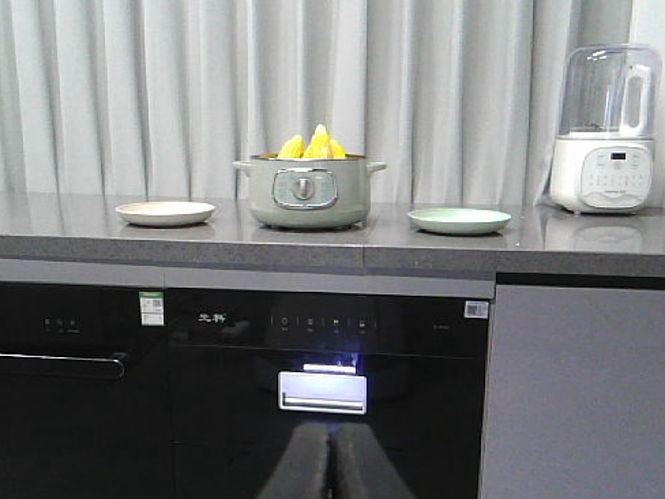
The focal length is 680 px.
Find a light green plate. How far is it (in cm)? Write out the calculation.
Location: (459, 220)
Edges: (410, 222), (508, 222)
Size in pixels = 508 - 410 = 98 px
Real size ≈ 17.9 cm
Depth = focal length · real size / size in pixels = 680 · 17.9 / 98 = 124.2 cm
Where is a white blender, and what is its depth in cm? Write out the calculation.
Location: (605, 130)
Edges: (594, 213), (608, 45)
Size in pixels = √((608 - 594)² + (213 - 45)²) = 169 px
Real size ≈ 36.6 cm
Depth = focal length · real size / size in pixels = 680 · 36.6 / 169 = 147.3 cm
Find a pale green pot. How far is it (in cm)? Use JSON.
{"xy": [308, 191], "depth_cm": 123.4}
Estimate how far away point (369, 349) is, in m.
1.220
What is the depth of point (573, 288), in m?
1.140
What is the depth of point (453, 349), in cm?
120.1
